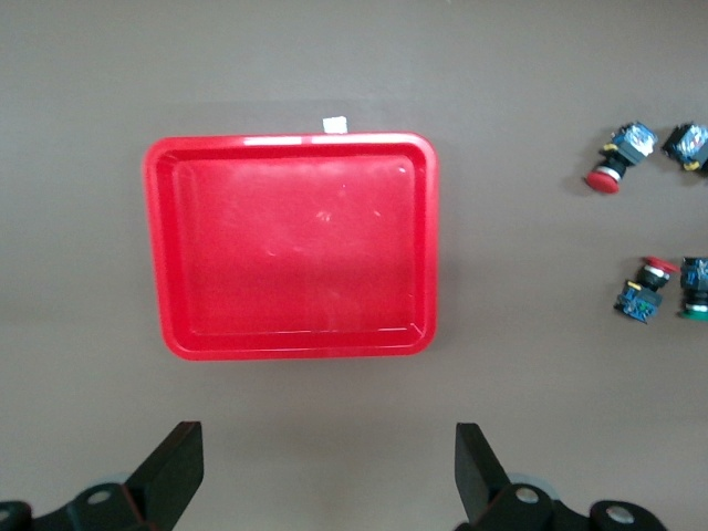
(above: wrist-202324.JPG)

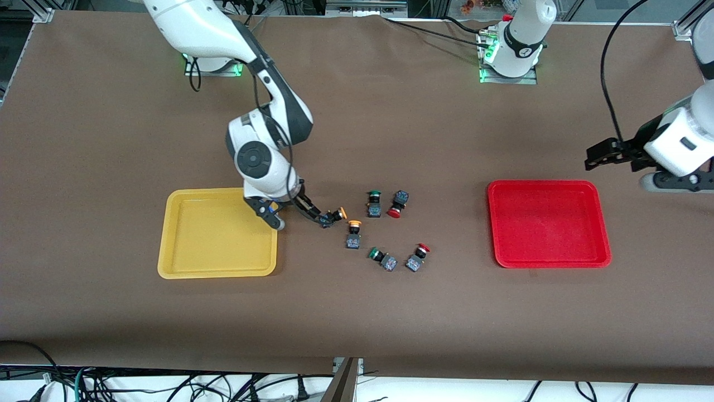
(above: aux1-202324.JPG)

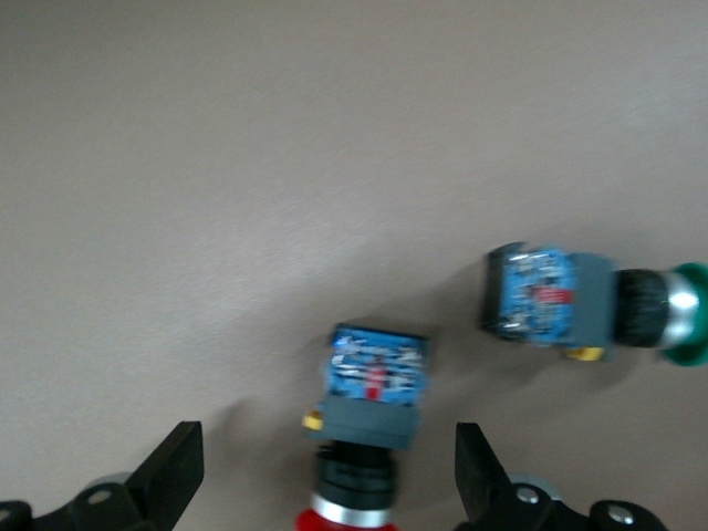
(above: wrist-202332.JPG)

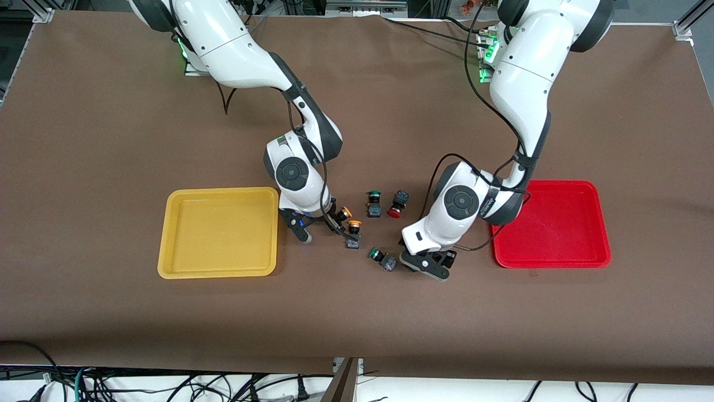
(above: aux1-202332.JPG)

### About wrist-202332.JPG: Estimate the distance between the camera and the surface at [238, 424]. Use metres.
0.17 m.

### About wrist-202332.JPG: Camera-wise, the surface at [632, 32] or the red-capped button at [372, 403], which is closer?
The red-capped button at [372, 403].

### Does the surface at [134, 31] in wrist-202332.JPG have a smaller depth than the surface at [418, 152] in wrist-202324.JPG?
Yes.

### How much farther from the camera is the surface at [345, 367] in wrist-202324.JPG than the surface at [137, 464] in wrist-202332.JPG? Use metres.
0.39 m.

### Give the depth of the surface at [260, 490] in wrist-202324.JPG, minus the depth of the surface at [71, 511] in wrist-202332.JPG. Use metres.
0.49 m.

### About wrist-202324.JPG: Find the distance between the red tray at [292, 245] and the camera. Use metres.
0.52 m.

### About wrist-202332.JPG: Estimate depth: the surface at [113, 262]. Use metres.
0.18 m.

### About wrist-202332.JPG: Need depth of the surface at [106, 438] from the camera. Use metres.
0.17 m.

